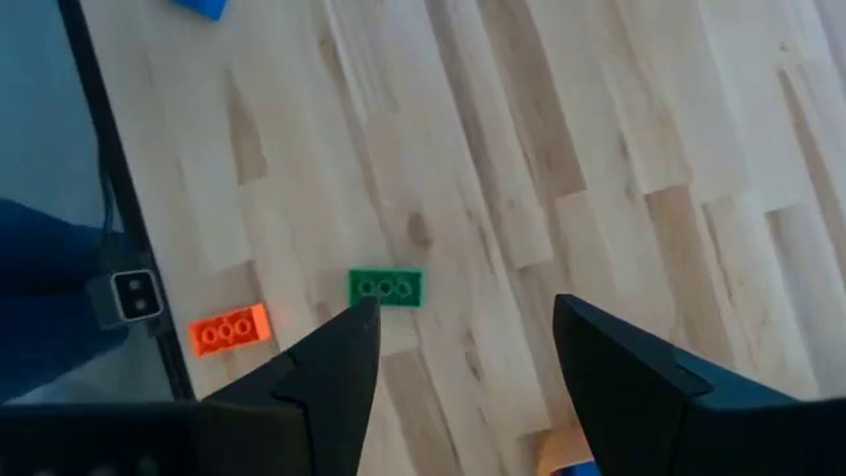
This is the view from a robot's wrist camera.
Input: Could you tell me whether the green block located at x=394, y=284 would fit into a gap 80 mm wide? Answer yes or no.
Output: Yes.
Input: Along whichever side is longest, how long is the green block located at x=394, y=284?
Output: 65 mm.
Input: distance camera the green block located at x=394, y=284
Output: 366 mm.
